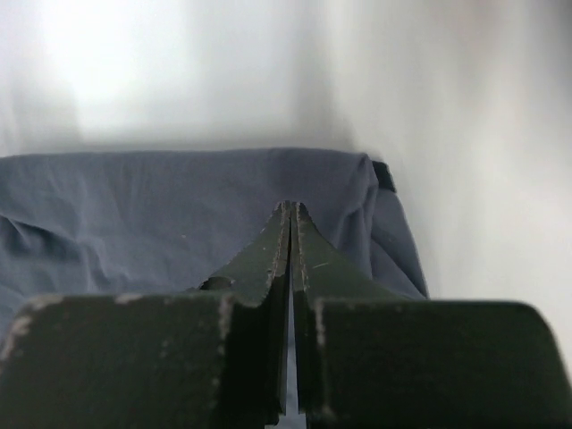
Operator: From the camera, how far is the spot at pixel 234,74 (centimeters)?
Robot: Relative to the camera, the spot at pixel 234,74 sits at a depth of 22.0 centimeters.
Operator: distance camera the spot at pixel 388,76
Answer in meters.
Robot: Looking through the camera, the spot at pixel 388,76 is about 0.203 meters away.
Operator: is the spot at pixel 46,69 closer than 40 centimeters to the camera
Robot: Yes
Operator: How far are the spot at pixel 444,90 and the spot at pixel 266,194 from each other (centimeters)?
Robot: The straight-line distance between the spot at pixel 444,90 and the spot at pixel 266,194 is 12.5 centimeters.
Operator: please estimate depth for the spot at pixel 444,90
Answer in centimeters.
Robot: Seen from the camera, the spot at pixel 444,90 lies at a depth of 19.7 centimeters.
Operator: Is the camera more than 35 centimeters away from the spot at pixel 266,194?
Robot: No
